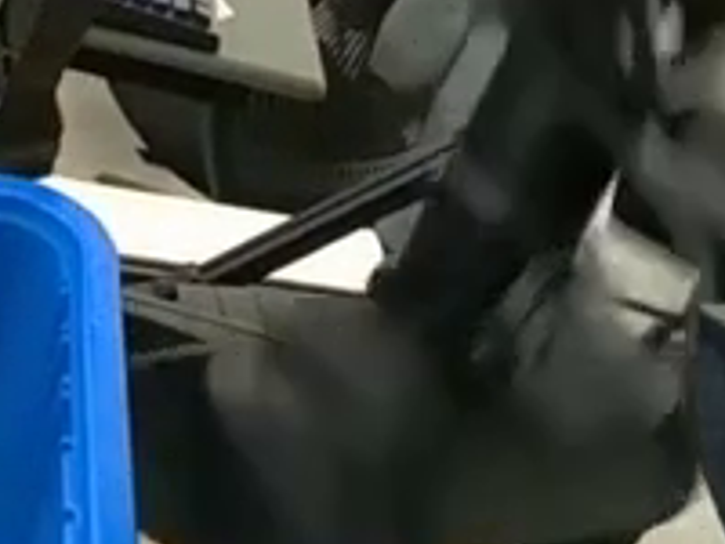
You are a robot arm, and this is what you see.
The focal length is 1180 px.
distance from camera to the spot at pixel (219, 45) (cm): 107.1
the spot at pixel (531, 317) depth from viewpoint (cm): 44.4
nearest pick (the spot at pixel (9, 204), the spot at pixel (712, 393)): spot at pixel (712, 393)
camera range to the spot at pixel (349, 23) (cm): 162.6
